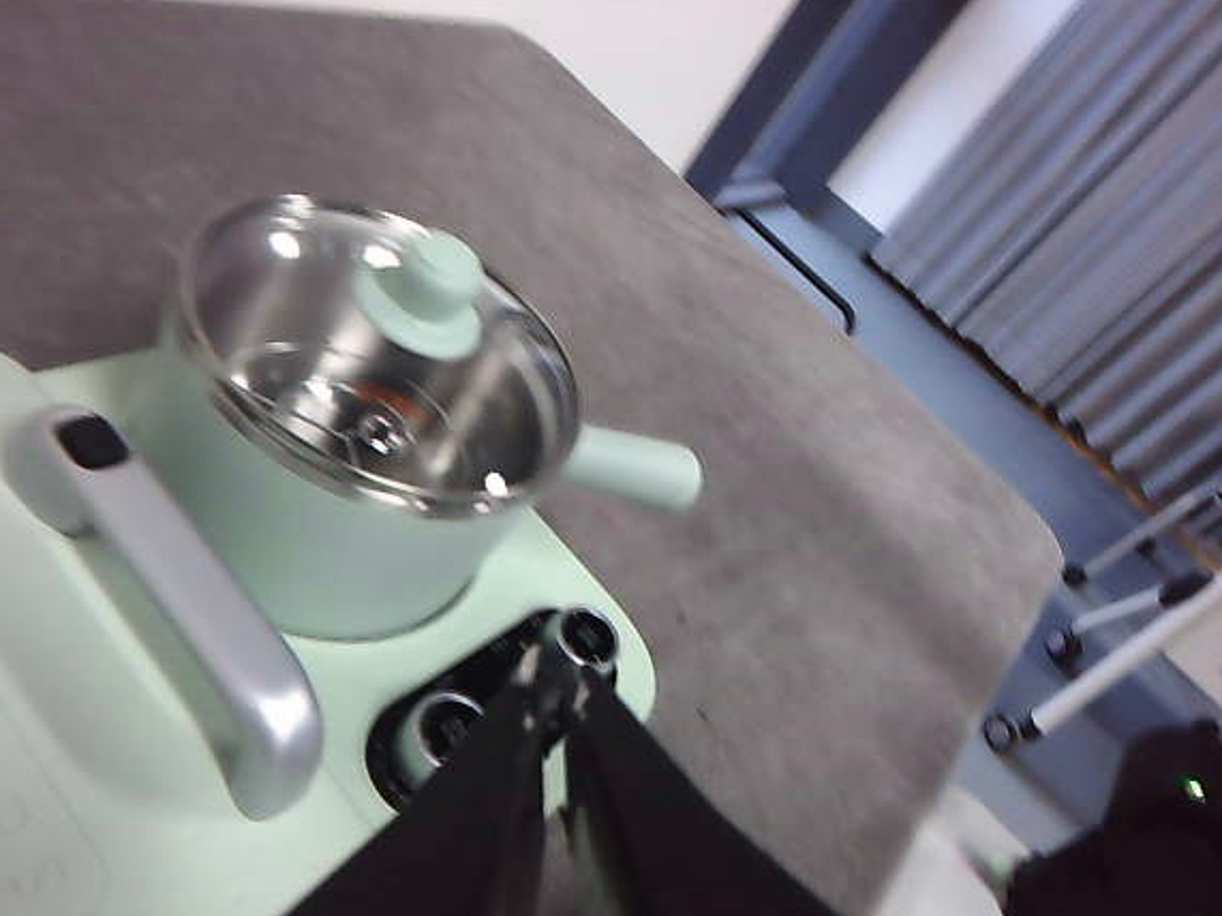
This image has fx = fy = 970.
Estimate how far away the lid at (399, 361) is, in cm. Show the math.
True size ≈ 15.1 cm
Edge pixels: (180, 305), (576, 407)
Size in the image = sqrt((576 - 180)^2 + (407 - 305)^2) = 409 px
Distance = focal length * true size / size in the image = 970 * 15.1 / 409 = 35.8 cm
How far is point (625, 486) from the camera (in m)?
0.444
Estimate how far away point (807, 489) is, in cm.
73.1
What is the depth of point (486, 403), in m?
0.370
